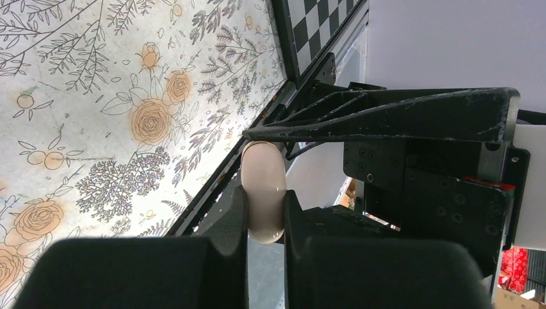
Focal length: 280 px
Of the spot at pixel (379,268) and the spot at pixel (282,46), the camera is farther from the spot at pixel (282,46).
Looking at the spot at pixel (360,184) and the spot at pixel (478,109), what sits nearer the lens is the spot at pixel (478,109).
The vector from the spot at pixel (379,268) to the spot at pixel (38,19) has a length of 219 mm.
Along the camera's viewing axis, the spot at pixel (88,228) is 222 mm out.
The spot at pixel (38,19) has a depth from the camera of 161 mm.
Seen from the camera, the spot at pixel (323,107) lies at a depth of 181 mm.
